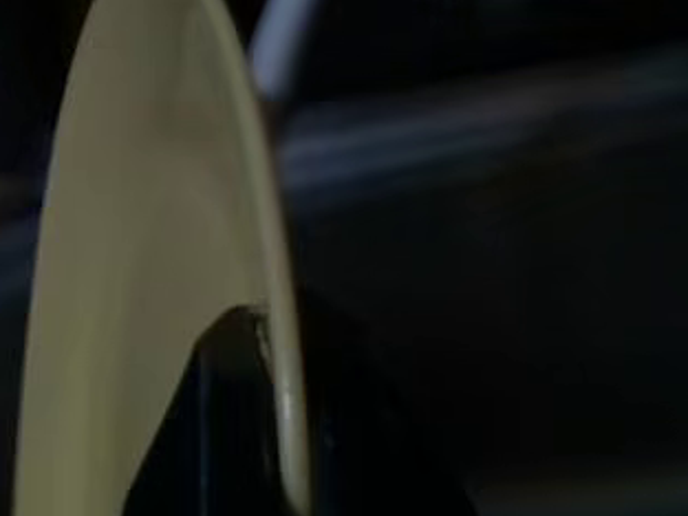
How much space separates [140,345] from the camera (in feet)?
0.635

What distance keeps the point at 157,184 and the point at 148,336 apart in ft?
0.111

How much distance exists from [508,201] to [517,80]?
46 millimetres

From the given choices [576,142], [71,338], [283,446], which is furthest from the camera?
[576,142]

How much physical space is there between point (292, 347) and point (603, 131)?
0.932 ft

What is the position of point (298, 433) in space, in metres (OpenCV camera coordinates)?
(-0.004, 0.014, 0.075)

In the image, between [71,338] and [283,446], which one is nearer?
[283,446]

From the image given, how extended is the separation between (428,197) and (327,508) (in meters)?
0.279

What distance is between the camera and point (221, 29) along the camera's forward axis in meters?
0.103

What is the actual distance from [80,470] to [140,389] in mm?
36

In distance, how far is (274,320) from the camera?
8.0 cm

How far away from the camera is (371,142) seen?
347 mm

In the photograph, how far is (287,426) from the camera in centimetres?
7.5

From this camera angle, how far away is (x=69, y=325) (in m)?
0.217

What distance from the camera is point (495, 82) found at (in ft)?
1.144

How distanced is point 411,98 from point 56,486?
0.203 meters

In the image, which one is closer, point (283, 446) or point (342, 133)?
point (283, 446)

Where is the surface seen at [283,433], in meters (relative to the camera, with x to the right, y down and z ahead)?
(-0.005, 0.014, 0.075)

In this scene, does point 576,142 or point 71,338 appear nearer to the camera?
point 71,338

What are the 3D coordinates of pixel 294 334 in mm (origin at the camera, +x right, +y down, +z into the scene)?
(-4, 7, 80)

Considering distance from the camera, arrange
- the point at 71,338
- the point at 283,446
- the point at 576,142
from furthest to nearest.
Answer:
the point at 576,142 > the point at 71,338 > the point at 283,446

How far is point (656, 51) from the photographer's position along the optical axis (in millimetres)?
344

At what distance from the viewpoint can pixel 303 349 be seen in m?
0.082
